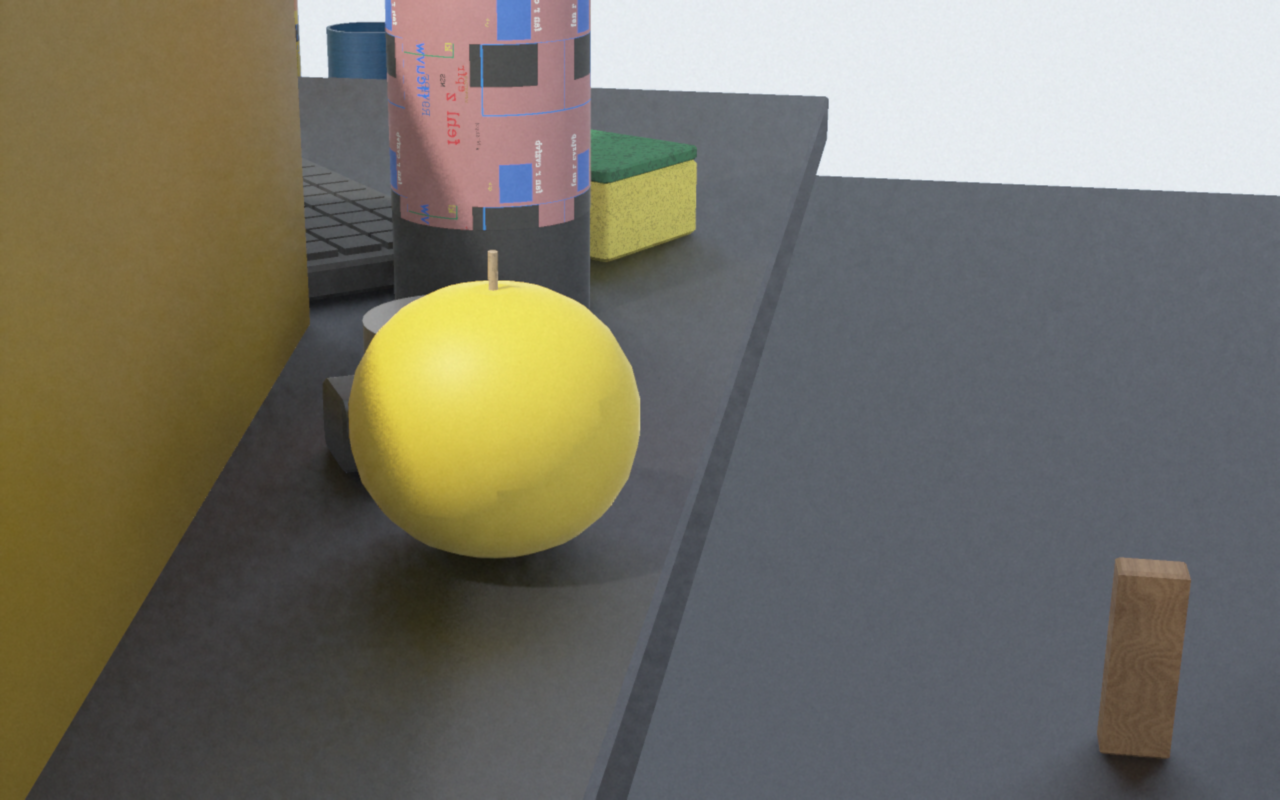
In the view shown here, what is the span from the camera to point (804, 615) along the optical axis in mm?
2426

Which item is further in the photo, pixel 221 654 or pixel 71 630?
pixel 221 654

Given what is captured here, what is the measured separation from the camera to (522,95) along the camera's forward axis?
2.159 ft

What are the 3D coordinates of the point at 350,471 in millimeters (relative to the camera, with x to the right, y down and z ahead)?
(-87, 21, 550)

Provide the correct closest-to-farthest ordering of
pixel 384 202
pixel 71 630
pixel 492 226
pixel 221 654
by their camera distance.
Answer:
pixel 71 630 < pixel 221 654 < pixel 492 226 < pixel 384 202

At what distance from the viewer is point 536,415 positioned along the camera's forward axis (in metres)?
0.456

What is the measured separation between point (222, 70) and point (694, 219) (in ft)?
1.052

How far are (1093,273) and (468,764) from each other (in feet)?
12.582

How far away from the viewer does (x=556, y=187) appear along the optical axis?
2.221ft

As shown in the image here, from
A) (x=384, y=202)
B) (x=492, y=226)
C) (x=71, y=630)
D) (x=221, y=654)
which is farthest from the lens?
(x=384, y=202)

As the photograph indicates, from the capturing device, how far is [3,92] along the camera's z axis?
1.182 feet

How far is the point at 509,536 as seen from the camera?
0.469m

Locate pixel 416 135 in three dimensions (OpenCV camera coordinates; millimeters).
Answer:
(-81, -96, 669)

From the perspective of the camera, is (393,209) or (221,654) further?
(393,209)

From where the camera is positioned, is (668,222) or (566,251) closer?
(566,251)

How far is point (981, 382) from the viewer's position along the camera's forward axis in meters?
3.344

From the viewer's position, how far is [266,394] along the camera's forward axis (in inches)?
24.26

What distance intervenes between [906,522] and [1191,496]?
0.469 metres

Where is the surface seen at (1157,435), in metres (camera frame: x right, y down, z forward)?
(0.870, 0.060, 3.091)

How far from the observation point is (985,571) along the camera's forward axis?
8.412 ft

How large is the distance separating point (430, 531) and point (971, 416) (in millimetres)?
2770

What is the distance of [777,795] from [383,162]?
3.959 feet
